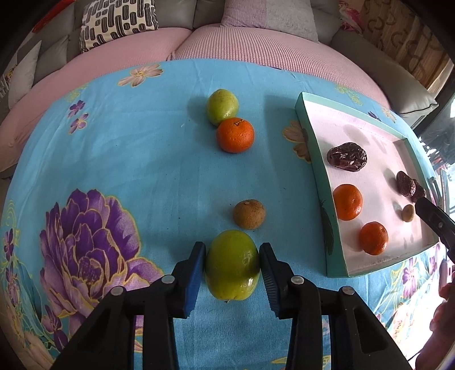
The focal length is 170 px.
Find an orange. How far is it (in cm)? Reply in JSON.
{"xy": [235, 134], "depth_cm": 15.6}
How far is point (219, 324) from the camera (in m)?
0.114
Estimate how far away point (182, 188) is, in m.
0.154
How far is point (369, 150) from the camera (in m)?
0.204
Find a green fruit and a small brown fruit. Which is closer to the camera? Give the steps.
Green fruit: at (232, 269), depth ≈ 10.1 cm
Small brown fruit: at (249, 214), depth ≈ 13.2 cm
Depths: 10.1 < 13.2
Closer: green fruit
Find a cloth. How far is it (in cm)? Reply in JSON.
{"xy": [114, 159], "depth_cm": 15.9}
